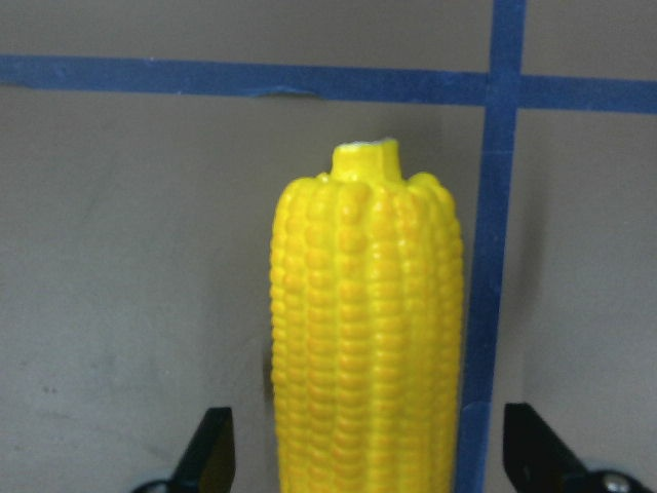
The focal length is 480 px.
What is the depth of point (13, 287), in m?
0.15
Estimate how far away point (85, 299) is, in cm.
15.3
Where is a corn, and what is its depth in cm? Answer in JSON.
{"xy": [368, 247], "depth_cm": 10.6}
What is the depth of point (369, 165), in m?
0.11
